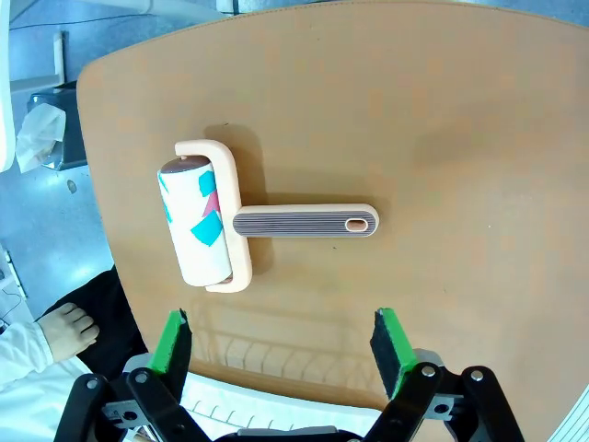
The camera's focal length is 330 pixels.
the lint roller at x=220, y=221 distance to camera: 27.7cm
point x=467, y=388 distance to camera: 8.8cm
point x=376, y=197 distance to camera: 25.7cm
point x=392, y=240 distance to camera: 26.7cm
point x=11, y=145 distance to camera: 35.0cm
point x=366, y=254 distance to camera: 27.9cm
